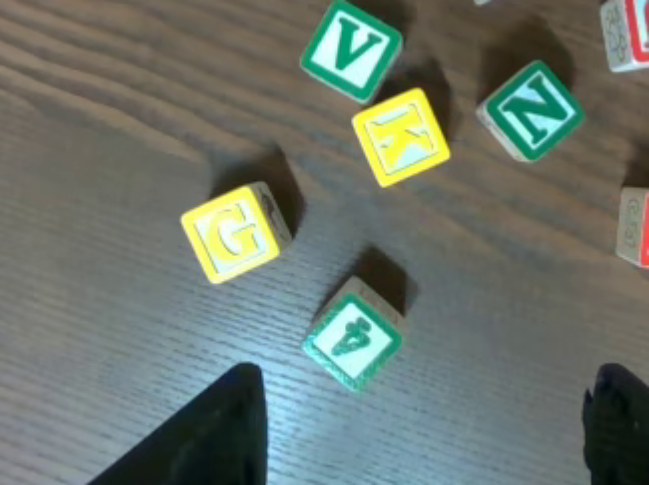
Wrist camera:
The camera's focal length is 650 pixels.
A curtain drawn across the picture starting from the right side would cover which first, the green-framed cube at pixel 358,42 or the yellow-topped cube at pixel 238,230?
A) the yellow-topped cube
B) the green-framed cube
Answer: B
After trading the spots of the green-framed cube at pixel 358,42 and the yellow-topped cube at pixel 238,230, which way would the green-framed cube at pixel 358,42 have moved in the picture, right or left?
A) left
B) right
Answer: A
